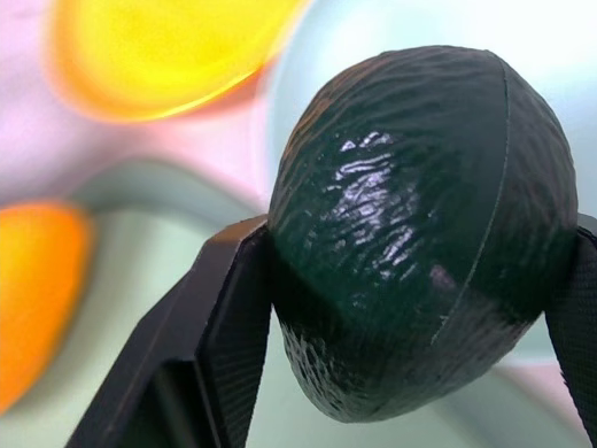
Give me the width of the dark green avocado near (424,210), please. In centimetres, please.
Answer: 5.4
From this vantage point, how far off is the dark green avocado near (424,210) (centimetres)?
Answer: 6.8
